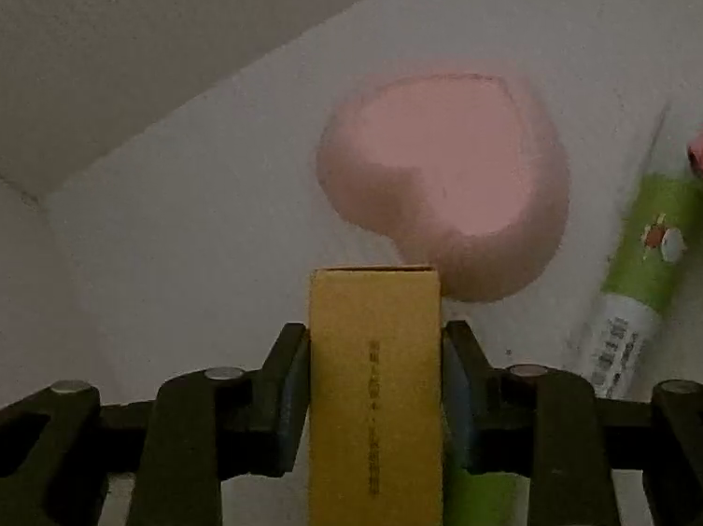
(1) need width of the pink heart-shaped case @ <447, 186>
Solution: about 2.7 in
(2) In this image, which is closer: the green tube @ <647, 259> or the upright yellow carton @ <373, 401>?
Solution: the upright yellow carton
